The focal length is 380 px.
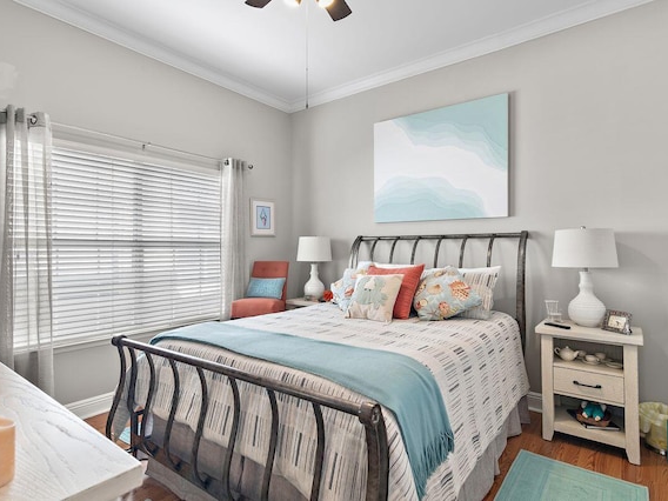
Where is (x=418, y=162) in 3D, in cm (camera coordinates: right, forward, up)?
(76, 348, 80)

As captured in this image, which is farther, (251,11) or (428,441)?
(251,11)

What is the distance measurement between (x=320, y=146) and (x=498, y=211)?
6.79 ft

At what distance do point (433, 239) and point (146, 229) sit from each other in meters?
2.49

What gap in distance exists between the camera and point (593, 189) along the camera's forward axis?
2.72 m

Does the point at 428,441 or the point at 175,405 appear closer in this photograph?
the point at 428,441

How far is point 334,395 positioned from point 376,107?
124 inches

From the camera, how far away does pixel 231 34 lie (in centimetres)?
306

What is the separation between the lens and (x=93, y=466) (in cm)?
71

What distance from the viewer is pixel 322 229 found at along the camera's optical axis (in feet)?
14.0

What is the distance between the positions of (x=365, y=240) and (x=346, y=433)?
267 centimetres

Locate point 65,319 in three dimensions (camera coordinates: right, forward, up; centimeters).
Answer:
(-192, 273, -49)

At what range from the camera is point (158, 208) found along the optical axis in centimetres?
332

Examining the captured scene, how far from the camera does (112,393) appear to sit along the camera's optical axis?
9.79 feet

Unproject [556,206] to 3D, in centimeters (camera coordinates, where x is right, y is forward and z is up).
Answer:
(166, 286, 33)

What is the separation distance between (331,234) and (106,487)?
3.58 metres

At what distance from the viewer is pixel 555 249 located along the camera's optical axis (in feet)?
8.23

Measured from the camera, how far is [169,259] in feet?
11.1

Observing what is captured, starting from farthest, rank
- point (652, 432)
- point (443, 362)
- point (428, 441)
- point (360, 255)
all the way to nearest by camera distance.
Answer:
point (360, 255) > point (652, 432) > point (443, 362) > point (428, 441)

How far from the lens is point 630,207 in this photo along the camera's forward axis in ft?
8.47

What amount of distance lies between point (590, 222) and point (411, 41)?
1983mm

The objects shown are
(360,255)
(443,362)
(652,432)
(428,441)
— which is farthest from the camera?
(360,255)
